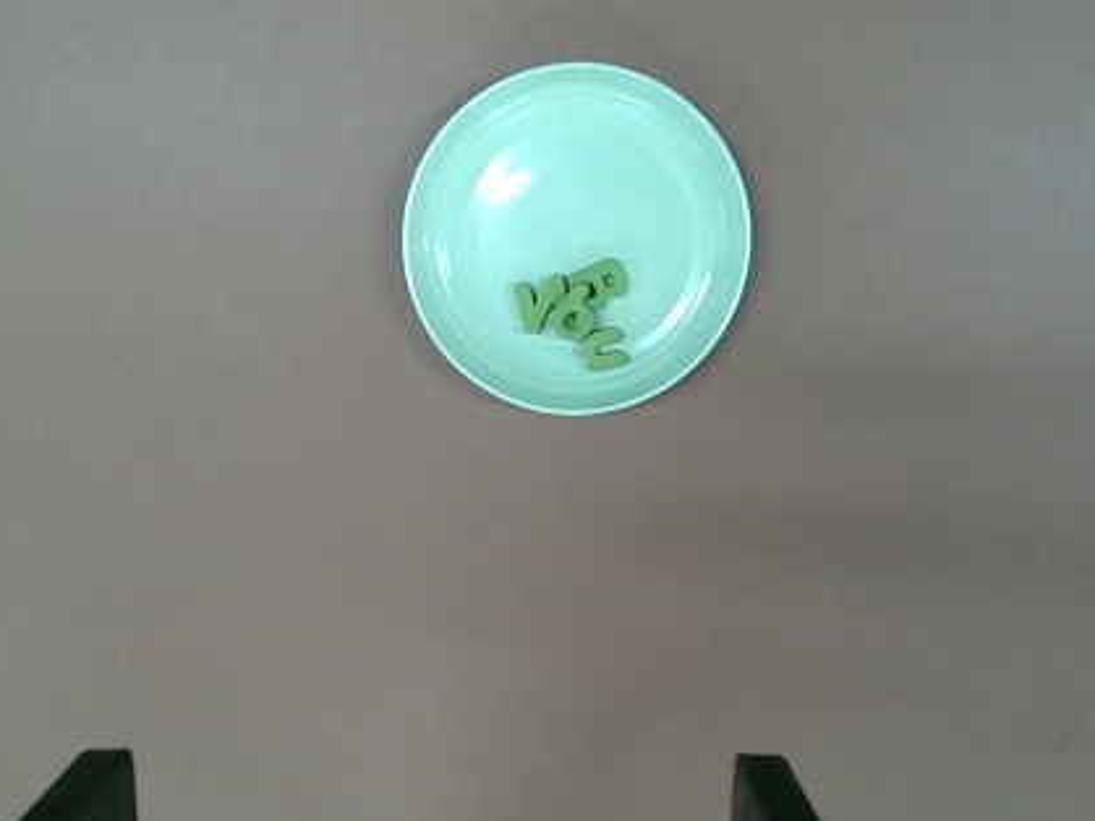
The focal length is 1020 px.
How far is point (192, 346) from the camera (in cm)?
63.8
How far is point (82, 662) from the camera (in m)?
0.689
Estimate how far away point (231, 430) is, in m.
0.648
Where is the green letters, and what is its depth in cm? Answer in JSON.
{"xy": [573, 309], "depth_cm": 60.2}
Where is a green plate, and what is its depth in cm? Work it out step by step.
Position in the image: (542, 160)
Edge pixels: (577, 64), (577, 414)
Apparent size = 414 - 64 = 350 px
Physical size ≈ 19.9 cm
Distance = focal length · physical size / apparent size = 1020 · 19.9 / 350 = 58.0 cm
